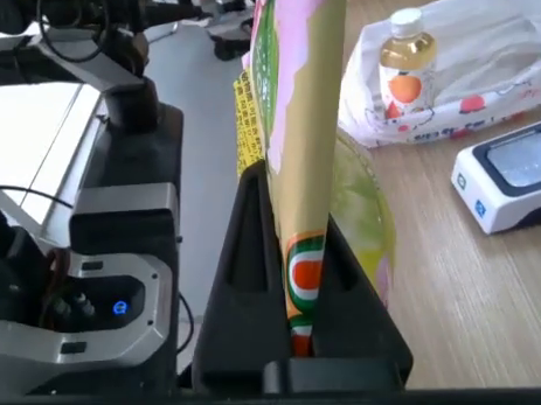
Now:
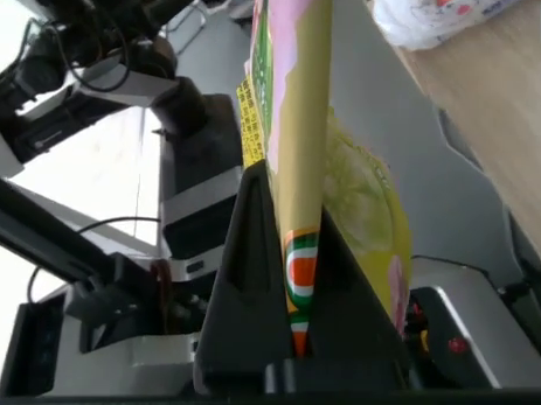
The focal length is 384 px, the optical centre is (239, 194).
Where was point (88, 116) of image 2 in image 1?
[36, 74]
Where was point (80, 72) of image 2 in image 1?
[46, 29]
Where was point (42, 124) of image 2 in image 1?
out of view
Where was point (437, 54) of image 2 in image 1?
[373, 154]
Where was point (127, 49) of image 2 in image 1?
[107, 30]
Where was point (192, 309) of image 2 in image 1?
[74, 308]
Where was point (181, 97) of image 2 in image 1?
[139, 96]
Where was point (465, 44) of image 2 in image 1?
[395, 156]
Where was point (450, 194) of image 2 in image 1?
hidden
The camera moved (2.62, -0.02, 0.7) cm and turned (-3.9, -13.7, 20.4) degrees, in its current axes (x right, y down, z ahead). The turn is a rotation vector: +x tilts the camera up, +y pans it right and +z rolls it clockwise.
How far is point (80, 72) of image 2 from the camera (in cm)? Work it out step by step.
Same point in image 1: (46, 29)
Lens distortion: small
With the camera's turn undone = (46, 29) rotated by (3.9, 13.7, -20.4) degrees = (101, 73)
Parallax in x = 101 - 80 = 21 px
Pixels from centre = 101 - 239 = -138 px
Depth = (focal length * move right - pixels from centre * move ahead) / parallax = (384 * 2.62 - (-138) * 0.7) / 21 = (1006.08 - (-96.6)) / 21 = 1102.68 / 21 = 52.5 cm
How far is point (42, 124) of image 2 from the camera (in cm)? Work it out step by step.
Same point in image 1: out of view, so can't triangulate
Depth by eye: about 58.2 cm
